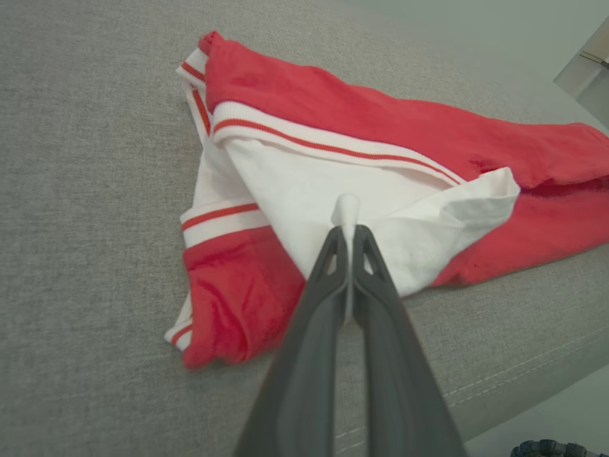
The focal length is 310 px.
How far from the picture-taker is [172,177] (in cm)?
14.9

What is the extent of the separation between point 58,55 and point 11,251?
0.379 feet

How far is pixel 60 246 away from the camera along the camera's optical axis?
12.3 cm

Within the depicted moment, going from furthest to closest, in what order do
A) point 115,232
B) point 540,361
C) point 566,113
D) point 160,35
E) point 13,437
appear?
point 566,113 → point 160,35 → point 540,361 → point 115,232 → point 13,437

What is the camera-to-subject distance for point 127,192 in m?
0.140

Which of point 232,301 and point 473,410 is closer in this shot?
point 232,301

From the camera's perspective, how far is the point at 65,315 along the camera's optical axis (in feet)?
0.376

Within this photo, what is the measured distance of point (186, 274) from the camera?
0.131 metres

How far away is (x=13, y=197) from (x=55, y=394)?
0.076 meters

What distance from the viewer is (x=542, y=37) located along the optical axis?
786mm

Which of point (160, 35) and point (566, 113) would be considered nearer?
point (160, 35)

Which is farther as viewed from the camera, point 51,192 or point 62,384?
point 51,192

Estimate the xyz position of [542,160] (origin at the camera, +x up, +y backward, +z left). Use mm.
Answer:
(53, -217, -183)

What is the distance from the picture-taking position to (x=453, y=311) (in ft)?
0.527

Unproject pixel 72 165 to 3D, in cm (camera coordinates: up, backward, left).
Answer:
(2.7, -13.9, 9.8)

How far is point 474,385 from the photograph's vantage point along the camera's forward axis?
0.147 metres

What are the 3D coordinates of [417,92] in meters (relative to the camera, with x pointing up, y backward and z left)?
(0.123, -0.266, -0.101)

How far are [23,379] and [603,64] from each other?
4.571 m

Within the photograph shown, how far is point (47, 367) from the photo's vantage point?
10.7cm

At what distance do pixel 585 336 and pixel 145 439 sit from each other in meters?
0.251

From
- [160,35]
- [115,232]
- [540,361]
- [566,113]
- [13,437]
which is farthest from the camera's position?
[566,113]

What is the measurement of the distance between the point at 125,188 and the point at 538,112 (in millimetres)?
430

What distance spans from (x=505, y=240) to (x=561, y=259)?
7.2cm
